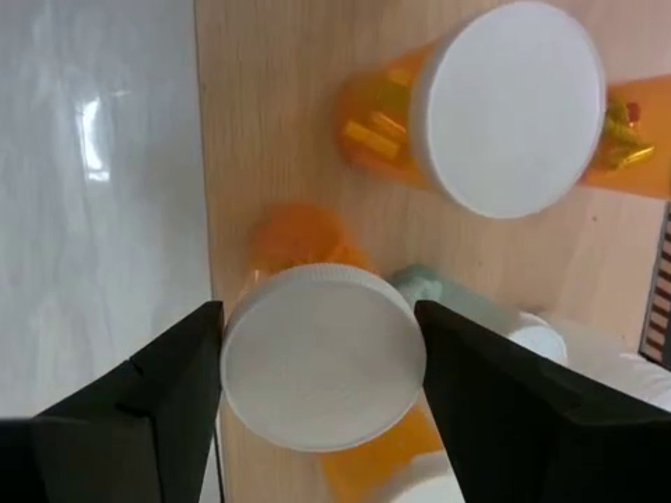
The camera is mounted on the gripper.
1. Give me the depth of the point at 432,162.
Around 9.0 cm.
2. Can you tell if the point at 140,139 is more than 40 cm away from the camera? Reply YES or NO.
NO.
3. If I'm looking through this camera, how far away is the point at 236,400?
Around 8.5 cm.
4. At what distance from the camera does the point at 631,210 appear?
Around 21.0 cm.
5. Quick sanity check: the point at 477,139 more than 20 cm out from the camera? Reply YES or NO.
NO.
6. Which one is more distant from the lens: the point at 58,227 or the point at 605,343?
The point at 58,227.
